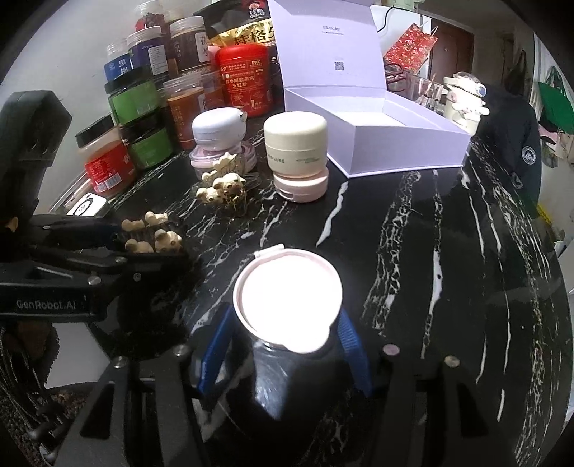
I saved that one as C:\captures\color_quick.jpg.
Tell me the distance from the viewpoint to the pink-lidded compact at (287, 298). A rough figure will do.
11 centimetres.
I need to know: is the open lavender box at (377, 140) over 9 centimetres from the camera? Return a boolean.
True
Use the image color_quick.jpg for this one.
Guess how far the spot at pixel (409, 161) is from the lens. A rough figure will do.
22 centimetres.
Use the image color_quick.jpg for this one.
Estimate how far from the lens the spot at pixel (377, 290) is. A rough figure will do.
14 centimetres.
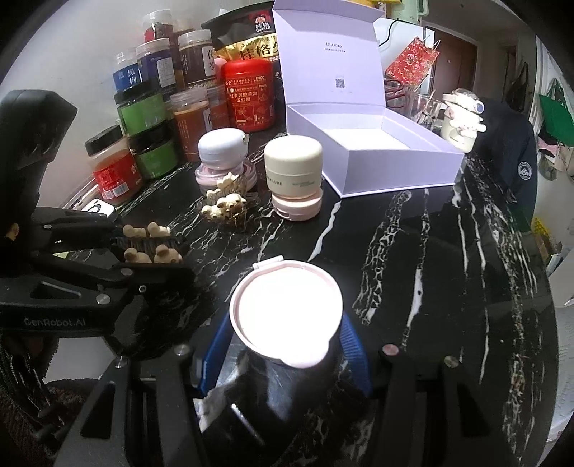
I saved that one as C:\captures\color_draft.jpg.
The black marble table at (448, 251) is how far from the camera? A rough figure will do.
18 centimetres.
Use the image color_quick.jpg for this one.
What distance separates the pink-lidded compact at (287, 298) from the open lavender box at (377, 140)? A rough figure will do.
18 centimetres.
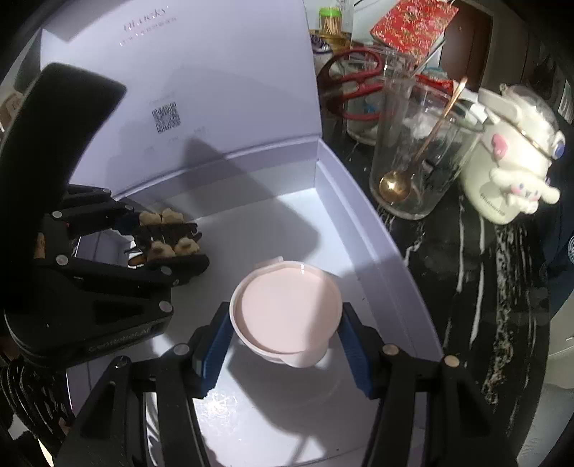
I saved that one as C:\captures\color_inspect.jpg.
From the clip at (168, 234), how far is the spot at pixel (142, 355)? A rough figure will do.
10 centimetres.
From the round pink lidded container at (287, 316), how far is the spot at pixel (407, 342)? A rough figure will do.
7 centimetres.
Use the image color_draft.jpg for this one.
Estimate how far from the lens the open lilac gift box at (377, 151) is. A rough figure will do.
20 centimetres.
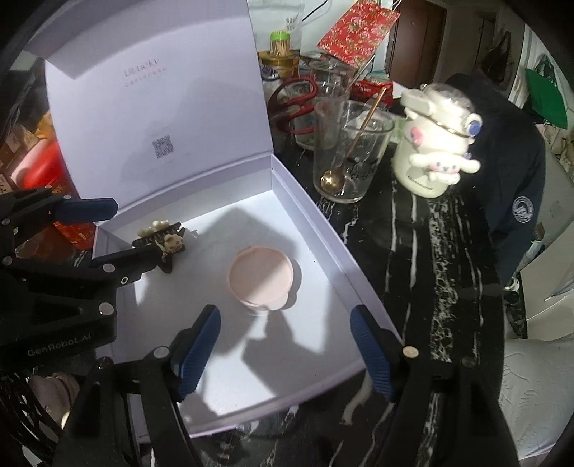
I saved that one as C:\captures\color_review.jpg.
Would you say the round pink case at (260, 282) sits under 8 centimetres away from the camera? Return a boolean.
False
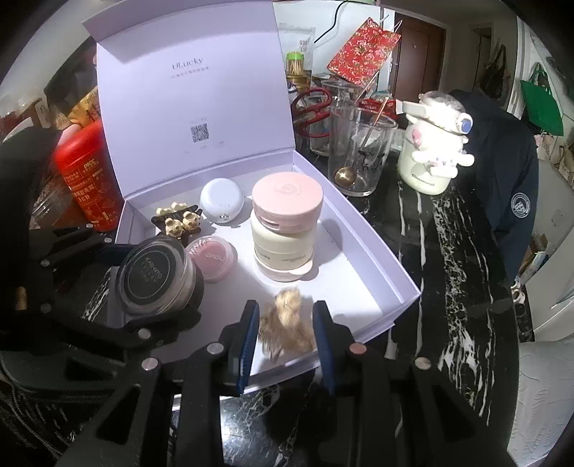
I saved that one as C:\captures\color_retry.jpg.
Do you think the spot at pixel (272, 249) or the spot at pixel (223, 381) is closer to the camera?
The spot at pixel (223, 381).
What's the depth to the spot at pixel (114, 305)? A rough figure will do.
13 centimetres.
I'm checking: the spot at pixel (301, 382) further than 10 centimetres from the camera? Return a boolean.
True
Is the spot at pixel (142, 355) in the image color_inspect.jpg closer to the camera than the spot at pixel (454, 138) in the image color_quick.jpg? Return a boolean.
True
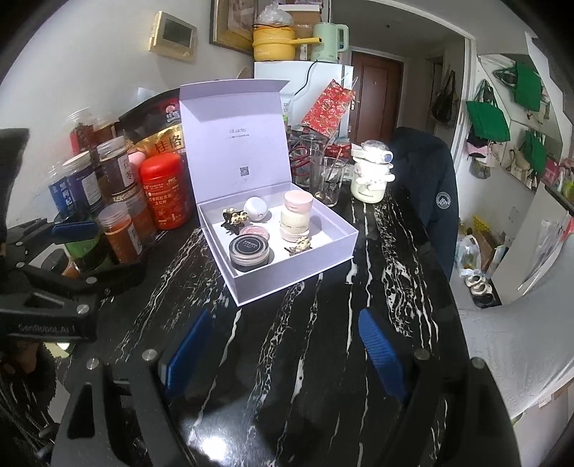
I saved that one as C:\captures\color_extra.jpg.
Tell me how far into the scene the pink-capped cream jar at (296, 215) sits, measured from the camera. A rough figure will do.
38 centimetres.
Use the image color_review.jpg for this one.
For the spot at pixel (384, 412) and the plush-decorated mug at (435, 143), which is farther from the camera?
The plush-decorated mug at (435, 143).
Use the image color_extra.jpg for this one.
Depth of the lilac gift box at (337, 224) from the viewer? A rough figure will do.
41 centimetres.
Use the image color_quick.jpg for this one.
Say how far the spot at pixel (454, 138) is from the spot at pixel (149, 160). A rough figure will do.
43 centimetres.
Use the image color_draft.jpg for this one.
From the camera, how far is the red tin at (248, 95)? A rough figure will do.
33 centimetres.
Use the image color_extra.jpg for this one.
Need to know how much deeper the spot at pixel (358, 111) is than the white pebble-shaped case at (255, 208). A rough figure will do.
278 centimetres.
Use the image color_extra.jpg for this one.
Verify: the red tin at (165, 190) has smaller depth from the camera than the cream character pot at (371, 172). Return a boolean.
True
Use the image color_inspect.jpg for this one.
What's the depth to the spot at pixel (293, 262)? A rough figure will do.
13 centimetres.
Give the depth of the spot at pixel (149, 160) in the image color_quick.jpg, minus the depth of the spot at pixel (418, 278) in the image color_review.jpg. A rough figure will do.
5 centimetres.
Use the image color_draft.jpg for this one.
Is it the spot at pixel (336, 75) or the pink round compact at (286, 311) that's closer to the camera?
The pink round compact at (286, 311).
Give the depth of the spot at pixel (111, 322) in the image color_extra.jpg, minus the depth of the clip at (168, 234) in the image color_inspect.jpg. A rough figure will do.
12 centimetres.
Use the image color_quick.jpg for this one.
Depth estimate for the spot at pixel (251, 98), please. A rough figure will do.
33 centimetres.
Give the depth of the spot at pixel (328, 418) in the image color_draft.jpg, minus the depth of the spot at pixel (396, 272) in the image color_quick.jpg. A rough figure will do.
-4 centimetres.
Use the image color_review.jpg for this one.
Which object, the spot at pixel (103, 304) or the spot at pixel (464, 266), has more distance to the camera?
The spot at pixel (464, 266).
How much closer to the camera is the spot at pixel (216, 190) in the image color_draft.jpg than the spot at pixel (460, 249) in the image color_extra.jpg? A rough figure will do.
126 centimetres.
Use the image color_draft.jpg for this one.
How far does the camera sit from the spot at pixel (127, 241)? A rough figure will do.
13 centimetres.
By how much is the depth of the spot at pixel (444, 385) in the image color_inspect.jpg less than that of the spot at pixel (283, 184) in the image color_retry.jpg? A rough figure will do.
11 centimetres.
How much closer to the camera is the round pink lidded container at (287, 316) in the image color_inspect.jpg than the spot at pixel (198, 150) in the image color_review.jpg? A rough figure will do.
9 centimetres.
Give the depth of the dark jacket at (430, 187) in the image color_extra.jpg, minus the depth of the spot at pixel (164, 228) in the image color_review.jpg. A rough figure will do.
35 centimetres.
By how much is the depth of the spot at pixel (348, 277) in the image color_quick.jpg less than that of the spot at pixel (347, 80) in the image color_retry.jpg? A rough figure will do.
37 centimetres.
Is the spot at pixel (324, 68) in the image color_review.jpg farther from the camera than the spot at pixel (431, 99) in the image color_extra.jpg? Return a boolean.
False
